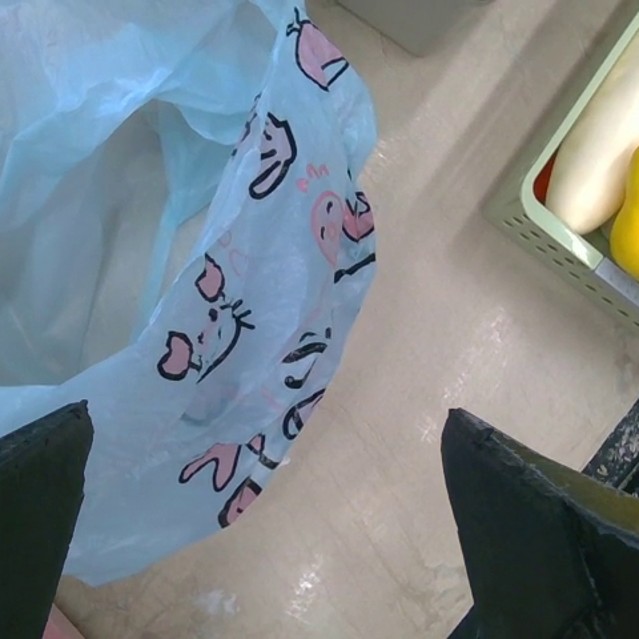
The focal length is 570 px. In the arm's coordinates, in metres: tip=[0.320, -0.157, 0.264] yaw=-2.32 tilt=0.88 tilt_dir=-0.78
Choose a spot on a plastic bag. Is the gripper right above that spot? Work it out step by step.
Plastic bag: at (71, 226)
Where the gripper would land: (270, 385)
Gap right in the picture ~ -0.137 m
Gap up in the picture ~ 0.099 m
Picture right, in the arm's axes = (cos(yaw), sin(yaw)) = (cos(-2.32), sin(-2.32)) = (-0.681, -0.732)
Picture up, in the arm's axes = (-sin(yaw), cos(yaw)) = (0.732, -0.681)
Move = gap right * picture right + gap up * picture up = -0.137 * (-0.681, -0.732) + 0.099 * (0.732, -0.681) = (0.166, 0.033) m
New position = tip + move = (0.320, -0.157) + (0.166, 0.033) = (0.486, -0.124) m
Length of the move = sqrt(0.166**2 + 0.033**2) = 0.169 m
Lined up (within 0.02 m)? 0.169 >= 0.02, so no
